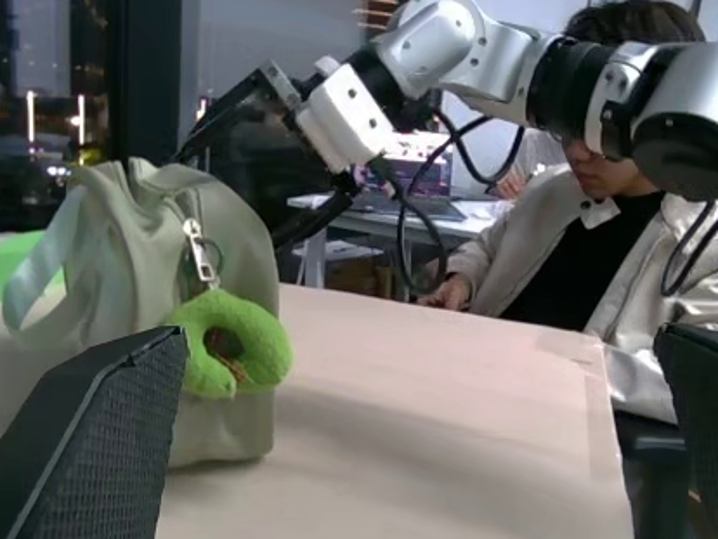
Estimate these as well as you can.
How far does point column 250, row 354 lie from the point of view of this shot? roughly 36.7 centimetres
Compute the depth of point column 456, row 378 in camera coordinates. roughly 56.4 centimetres
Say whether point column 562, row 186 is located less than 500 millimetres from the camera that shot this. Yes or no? no
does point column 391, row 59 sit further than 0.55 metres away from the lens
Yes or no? no
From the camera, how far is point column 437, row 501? roughly 38.0 centimetres
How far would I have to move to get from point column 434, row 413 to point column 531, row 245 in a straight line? roughly 59.8 centimetres
